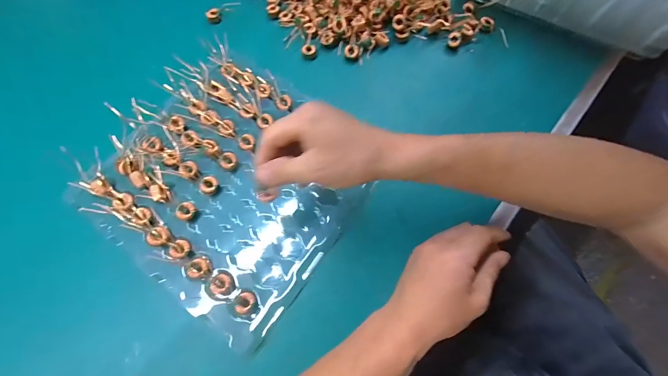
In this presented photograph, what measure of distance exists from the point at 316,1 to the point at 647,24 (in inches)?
17.31

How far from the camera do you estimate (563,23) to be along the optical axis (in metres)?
0.40

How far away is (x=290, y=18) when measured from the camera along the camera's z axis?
447mm

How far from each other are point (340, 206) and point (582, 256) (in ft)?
3.47

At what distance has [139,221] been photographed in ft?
1.06

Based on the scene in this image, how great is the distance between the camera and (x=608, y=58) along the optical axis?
38.5 cm

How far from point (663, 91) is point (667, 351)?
0.78 metres

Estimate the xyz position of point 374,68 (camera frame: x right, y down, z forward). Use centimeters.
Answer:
(6.0, -17.9, 43.1)

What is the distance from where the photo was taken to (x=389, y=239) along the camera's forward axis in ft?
1.14

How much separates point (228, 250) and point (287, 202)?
0.09 m

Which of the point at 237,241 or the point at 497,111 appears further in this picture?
the point at 497,111

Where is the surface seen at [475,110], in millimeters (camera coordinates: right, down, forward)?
(190, -104, 385)

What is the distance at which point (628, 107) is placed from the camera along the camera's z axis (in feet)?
2.21

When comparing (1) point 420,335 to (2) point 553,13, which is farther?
(2) point 553,13

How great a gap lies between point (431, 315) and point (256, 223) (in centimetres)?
21.1

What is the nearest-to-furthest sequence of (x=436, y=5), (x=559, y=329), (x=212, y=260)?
(x=212, y=260) < (x=559, y=329) < (x=436, y=5)

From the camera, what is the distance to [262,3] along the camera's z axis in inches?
18.23

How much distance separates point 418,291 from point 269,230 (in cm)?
17.6

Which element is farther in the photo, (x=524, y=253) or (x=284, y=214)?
(x=524, y=253)

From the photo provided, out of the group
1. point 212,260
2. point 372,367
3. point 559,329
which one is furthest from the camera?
point 559,329

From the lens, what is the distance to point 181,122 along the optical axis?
0.37 metres

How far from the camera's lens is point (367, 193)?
0.35 metres

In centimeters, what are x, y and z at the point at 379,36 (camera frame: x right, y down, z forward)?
(6.7, -22.5, 42.7)
